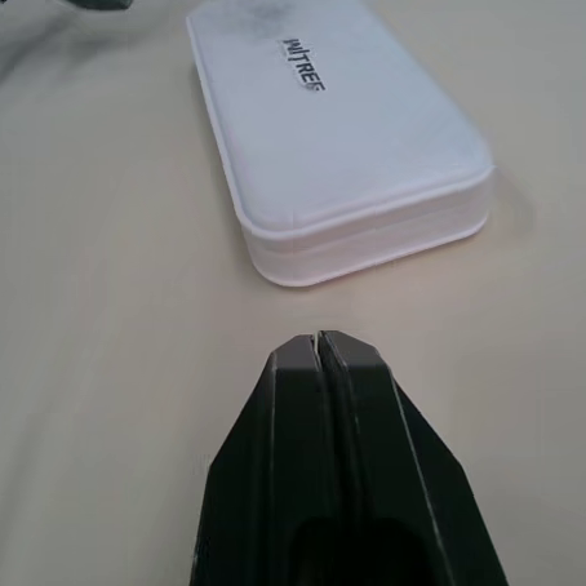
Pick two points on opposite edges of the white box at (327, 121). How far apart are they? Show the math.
True size ≈ 7.5 cm
Edge pixels: (221, 155), (439, 87)
Size in the image = √((439 − 221)² + (155 − 87)²) = 228 px
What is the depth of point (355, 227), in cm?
13.9
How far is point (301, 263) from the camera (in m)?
0.146
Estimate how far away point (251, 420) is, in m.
0.071
